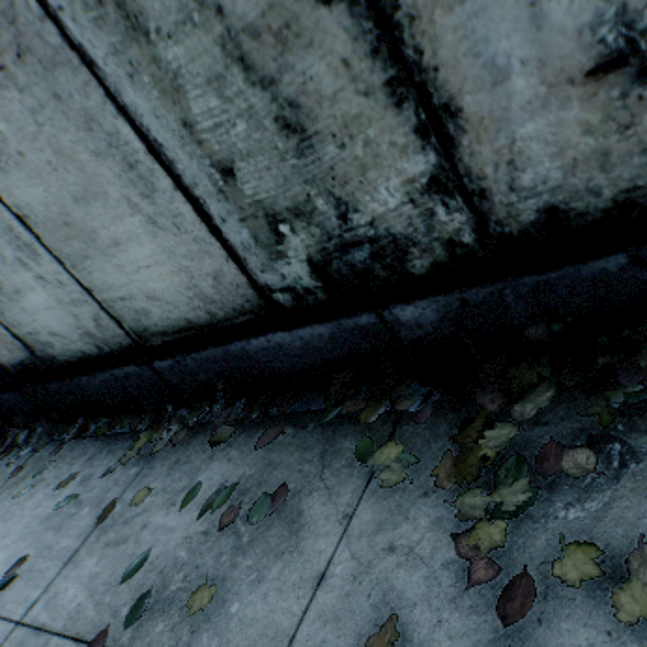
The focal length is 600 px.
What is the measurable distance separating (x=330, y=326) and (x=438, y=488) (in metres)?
1.02

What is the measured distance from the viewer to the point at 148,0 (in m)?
2.26

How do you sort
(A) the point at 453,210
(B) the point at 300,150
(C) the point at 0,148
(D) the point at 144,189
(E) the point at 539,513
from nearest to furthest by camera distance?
(E) the point at 539,513, (A) the point at 453,210, (B) the point at 300,150, (D) the point at 144,189, (C) the point at 0,148

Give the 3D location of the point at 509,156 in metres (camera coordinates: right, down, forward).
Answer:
(0.63, -0.55, 1.97)

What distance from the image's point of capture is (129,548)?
3.10m

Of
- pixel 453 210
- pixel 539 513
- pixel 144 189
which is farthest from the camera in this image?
pixel 144 189

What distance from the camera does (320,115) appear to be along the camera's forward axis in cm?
222

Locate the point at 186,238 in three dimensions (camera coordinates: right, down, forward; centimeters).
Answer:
(-63, -39, 301)

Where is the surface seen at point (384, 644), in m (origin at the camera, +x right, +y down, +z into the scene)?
(0.19, 0.98, 1.74)

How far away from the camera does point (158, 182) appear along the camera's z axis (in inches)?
112

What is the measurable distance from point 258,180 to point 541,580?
184 cm

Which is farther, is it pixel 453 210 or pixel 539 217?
pixel 453 210

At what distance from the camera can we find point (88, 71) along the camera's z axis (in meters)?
2.61

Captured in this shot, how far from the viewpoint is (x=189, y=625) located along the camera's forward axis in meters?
2.38

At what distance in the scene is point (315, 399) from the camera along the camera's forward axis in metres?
3.24

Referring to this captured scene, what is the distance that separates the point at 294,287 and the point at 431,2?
1.40 metres

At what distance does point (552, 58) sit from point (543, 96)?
0.36 feet

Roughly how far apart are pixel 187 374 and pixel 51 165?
134 centimetres

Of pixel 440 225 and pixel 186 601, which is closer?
pixel 440 225

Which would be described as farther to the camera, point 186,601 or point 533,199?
point 186,601

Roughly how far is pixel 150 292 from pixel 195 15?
1605 mm

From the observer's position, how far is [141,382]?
4.12 meters

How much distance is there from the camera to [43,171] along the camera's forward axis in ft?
10.4
